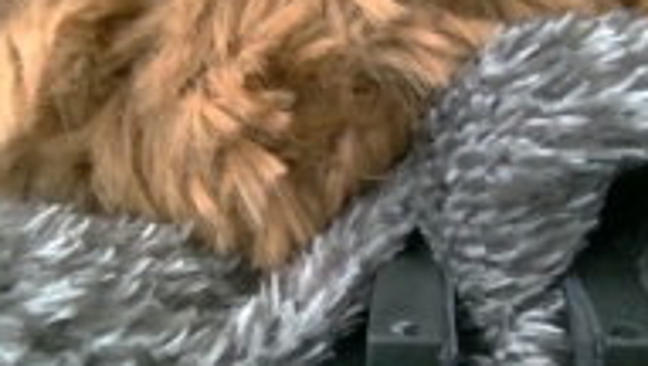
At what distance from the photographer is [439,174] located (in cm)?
8.7

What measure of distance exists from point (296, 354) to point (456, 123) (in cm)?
3.3

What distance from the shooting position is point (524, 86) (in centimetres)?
8.0

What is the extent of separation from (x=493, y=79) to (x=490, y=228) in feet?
0.056

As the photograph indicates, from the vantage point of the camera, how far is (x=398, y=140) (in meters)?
0.095

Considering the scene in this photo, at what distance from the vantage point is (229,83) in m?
0.089

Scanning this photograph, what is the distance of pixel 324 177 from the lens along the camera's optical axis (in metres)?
0.094

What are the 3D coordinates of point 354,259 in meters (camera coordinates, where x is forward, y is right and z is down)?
(0.089, 0.004, 0.009)

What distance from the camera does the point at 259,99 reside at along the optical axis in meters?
0.089

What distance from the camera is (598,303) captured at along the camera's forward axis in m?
0.073

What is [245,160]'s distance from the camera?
0.296 ft

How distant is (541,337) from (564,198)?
15 millimetres

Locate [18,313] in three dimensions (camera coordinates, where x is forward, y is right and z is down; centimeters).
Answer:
(8.4, -3.3, 1.4)

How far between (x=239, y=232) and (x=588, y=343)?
4.4cm

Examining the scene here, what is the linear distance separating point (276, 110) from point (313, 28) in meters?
0.011

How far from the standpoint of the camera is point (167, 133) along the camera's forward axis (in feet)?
0.299

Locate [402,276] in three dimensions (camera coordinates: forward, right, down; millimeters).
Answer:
(84, 9, 11)
